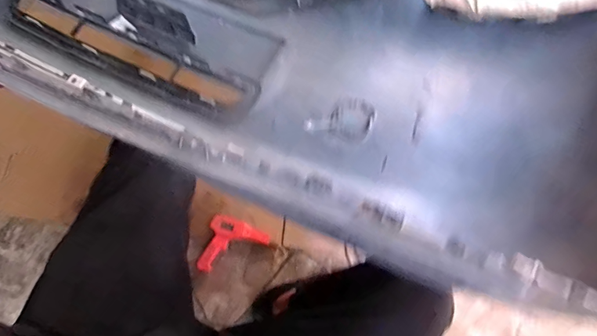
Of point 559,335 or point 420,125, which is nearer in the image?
point 420,125

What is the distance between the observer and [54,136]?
1.065m

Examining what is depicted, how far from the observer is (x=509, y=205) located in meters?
0.509

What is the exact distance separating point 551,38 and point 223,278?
0.858 meters

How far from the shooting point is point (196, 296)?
0.938 m

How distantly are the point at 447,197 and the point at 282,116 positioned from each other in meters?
0.279

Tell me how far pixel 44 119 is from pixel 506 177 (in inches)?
46.84

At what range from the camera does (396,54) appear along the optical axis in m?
0.680

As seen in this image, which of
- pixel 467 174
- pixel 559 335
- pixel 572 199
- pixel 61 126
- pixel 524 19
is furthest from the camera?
pixel 61 126

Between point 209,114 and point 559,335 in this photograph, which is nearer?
point 209,114

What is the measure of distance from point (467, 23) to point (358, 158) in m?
0.314

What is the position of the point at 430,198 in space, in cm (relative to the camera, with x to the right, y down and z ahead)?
(18.9, 4.5, 53.8)

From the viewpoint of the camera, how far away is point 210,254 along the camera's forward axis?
3.169 ft

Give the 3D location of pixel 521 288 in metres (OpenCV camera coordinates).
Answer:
(0.184, 0.100, 0.312)

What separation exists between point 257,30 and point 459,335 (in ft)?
3.031

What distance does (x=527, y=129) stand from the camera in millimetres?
557

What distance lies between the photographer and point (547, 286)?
12.08 inches

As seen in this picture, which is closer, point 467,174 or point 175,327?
point 175,327

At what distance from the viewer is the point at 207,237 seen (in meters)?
0.979

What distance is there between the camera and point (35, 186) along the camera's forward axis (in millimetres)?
1037

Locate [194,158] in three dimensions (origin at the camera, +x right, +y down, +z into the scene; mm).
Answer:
(-110, -10, 379)

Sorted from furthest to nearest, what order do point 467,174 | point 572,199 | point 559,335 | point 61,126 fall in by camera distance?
1. point 61,126
2. point 559,335
3. point 467,174
4. point 572,199

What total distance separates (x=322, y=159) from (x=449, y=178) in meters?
0.188
